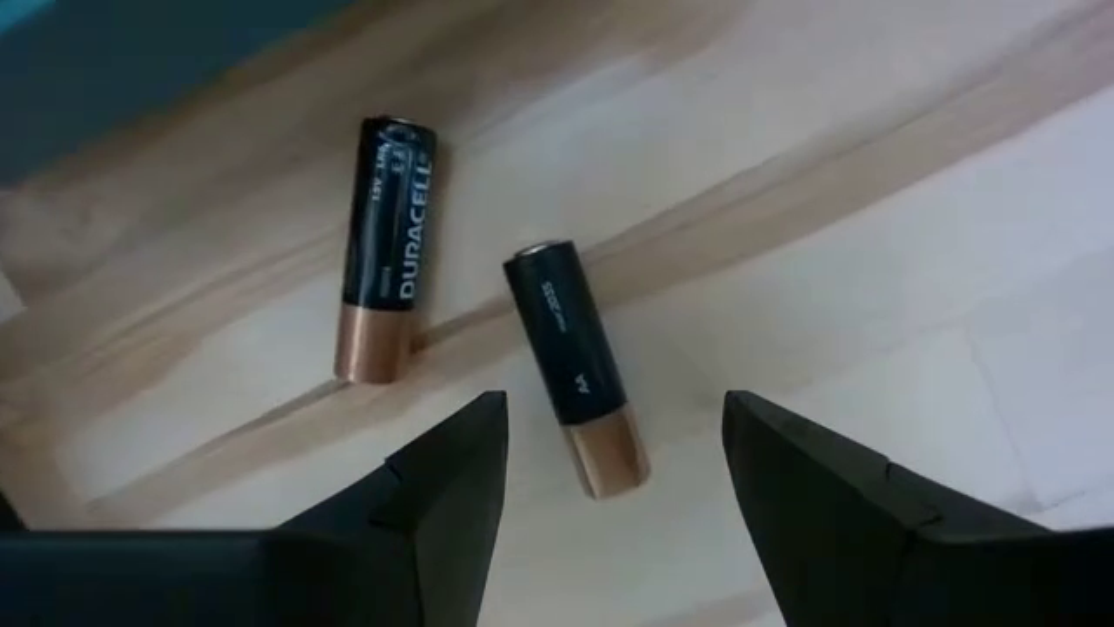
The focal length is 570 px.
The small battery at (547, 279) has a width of 0.014 metres.
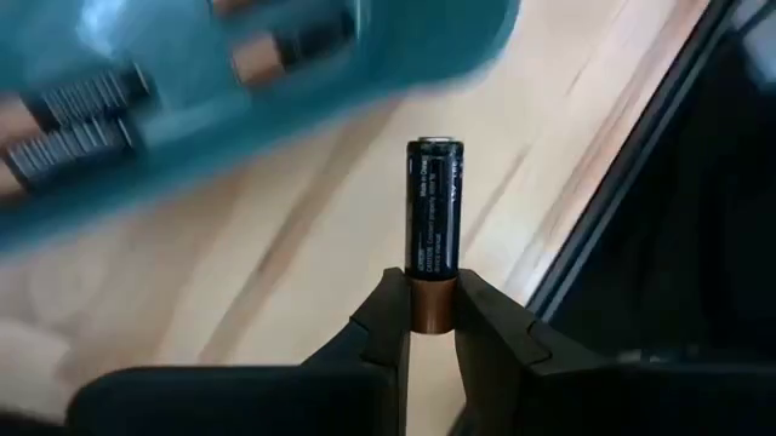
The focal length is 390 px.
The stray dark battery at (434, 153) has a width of 0.013 metres.
